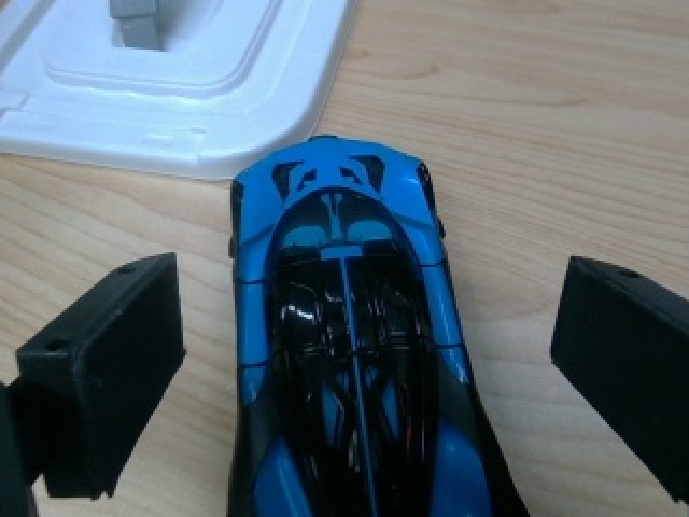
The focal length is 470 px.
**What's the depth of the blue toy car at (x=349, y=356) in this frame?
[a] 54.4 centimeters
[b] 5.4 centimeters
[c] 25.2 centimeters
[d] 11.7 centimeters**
[d]

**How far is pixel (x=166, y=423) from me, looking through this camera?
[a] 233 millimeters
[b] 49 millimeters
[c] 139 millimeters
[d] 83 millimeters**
[c]

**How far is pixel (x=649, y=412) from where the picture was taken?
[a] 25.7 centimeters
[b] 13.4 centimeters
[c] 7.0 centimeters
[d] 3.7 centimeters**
[c]

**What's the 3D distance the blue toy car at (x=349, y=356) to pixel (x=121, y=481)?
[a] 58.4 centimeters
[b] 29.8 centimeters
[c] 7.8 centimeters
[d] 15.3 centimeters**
[c]

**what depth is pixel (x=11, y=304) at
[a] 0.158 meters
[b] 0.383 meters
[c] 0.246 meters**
[a]

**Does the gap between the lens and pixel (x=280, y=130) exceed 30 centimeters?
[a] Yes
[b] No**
[b]

